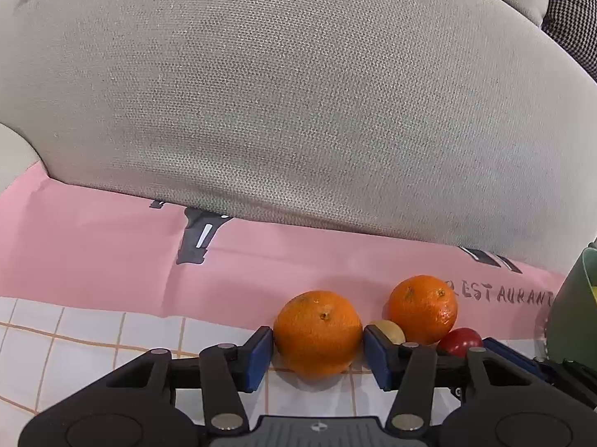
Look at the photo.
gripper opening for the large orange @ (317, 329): 4.4 centimetres.
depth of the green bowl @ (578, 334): 17.1 centimetres.
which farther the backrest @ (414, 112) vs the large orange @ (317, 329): The backrest.
